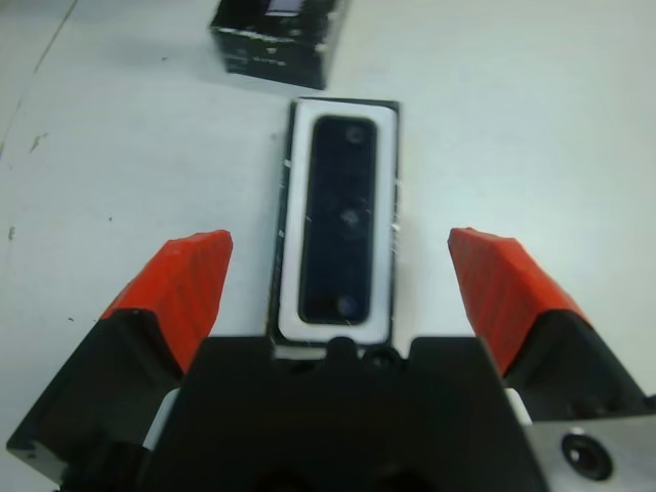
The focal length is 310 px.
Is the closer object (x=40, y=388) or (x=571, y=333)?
(x=571, y=333)

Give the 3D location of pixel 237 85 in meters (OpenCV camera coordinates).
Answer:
(-0.052, -0.093, 0.157)

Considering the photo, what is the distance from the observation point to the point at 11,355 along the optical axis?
13.4 cm

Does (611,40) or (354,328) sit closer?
(354,328)

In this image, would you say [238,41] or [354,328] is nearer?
[354,328]

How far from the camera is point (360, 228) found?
0.123m

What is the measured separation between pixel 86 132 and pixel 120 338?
0.144 m

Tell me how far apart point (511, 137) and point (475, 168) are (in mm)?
25

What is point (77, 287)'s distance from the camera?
13.9 cm

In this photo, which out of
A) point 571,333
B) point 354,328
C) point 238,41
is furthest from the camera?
point 238,41

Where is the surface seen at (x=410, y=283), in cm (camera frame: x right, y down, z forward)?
(3.3, 0.8, 13.9)

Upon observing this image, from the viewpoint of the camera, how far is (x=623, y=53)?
15.8 cm

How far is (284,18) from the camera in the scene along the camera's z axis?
0.136 m

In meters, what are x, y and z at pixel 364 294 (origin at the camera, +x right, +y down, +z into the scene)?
(0.010, 0.011, 0.118)

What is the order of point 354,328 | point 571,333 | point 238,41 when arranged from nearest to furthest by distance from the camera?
point 571,333 → point 354,328 → point 238,41

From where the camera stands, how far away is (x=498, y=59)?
15.8 cm

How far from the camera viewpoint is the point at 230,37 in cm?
13.8

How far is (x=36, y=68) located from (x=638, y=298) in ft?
1.076

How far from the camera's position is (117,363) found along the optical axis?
0.067m

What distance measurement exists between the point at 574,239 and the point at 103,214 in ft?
0.731

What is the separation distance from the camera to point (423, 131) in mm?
152

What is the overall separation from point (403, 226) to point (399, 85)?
7.4 centimetres

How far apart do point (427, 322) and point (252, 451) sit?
0.107 metres
